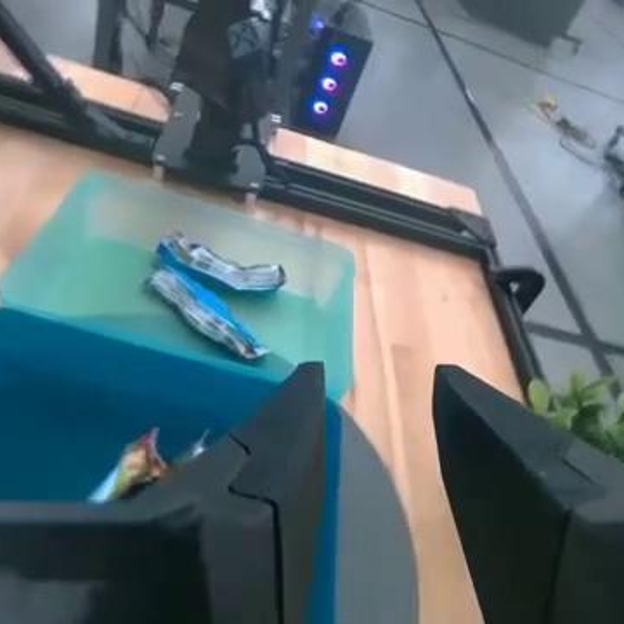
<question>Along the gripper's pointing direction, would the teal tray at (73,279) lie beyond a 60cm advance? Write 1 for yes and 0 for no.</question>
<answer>0</answer>
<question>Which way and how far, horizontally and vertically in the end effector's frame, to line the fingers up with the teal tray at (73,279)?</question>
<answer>23.2cm left, 9.3cm down</answer>
